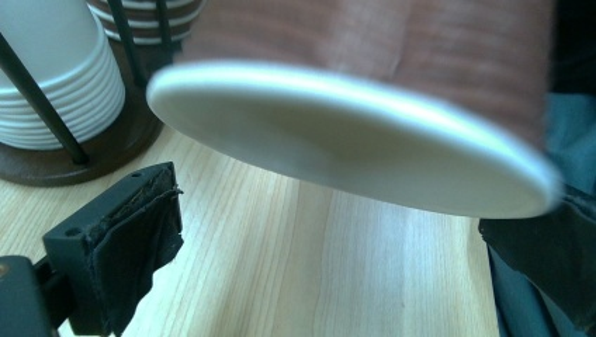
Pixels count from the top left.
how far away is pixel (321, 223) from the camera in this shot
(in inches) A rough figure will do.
About 8 in from the camera.
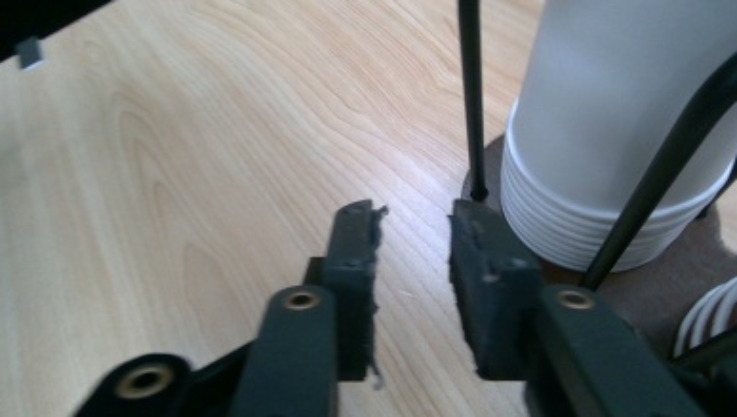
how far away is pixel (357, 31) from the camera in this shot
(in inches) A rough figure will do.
About 12 in from the camera.
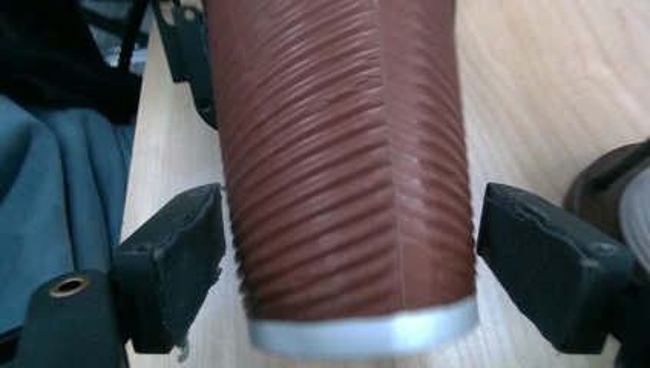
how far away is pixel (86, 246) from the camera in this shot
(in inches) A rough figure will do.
About 7 in from the camera.
